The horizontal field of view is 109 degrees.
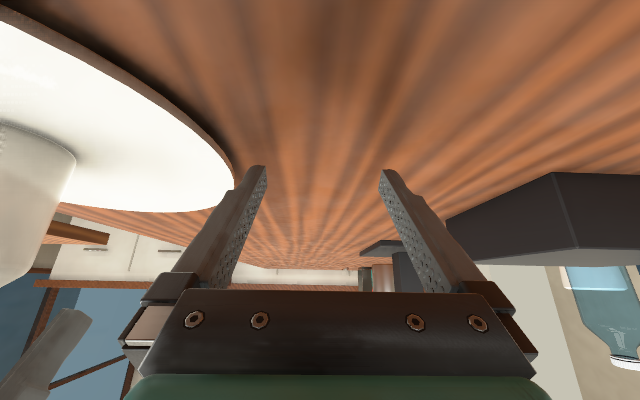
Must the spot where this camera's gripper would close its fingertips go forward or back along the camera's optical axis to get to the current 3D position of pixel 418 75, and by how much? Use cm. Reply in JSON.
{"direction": "back", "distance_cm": 5.0}

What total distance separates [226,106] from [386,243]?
50.5cm

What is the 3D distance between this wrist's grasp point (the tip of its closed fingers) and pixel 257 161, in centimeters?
7.2

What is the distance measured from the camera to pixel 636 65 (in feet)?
0.36

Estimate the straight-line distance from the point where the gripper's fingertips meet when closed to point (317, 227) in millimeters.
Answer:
295

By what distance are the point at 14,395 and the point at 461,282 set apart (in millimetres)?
208

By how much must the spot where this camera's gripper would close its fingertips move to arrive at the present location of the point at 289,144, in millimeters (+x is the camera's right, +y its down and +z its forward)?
(-26, -27, 12)

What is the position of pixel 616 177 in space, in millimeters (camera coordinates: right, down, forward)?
(271, -21, 212)

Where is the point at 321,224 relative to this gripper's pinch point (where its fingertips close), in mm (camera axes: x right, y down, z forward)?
(0, 61, 262)

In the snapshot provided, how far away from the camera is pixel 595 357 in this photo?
4.17 m

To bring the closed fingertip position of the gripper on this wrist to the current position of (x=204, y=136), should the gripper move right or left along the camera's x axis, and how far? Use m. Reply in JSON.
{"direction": "left", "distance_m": 0.076}

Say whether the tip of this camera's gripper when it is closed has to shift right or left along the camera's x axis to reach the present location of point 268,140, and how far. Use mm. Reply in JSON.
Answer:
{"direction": "left", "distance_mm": 41}

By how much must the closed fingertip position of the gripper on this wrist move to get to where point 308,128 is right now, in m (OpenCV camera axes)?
(-0.010, -0.033, -0.007)

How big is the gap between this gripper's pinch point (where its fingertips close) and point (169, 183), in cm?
14.1

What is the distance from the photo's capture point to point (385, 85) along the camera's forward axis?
0.12 metres

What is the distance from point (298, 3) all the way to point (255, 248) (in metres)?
0.76

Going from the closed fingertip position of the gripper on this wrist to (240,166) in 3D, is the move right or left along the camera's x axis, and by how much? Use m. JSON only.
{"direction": "left", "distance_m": 0.076}

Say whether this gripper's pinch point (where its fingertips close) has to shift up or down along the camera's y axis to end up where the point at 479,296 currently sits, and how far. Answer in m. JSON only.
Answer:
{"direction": "down", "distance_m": 0.042}

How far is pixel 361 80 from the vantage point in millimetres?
121

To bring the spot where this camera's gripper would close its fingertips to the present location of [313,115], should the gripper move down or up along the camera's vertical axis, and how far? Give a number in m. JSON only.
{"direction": "up", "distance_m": 0.038}
